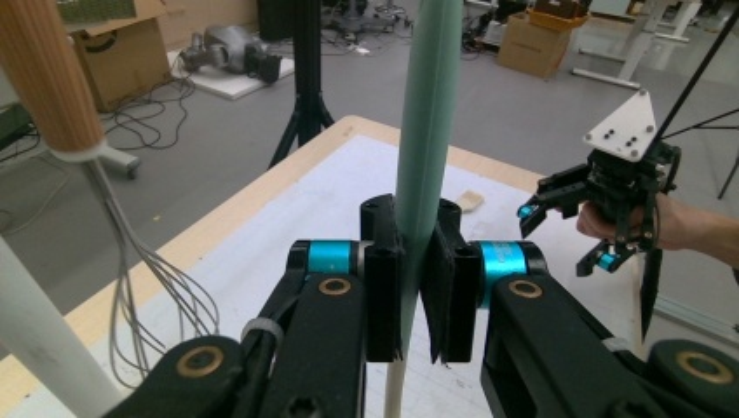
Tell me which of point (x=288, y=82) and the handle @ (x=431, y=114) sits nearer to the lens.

the handle @ (x=431, y=114)

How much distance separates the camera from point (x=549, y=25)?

2.68m

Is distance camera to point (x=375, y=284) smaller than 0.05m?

no

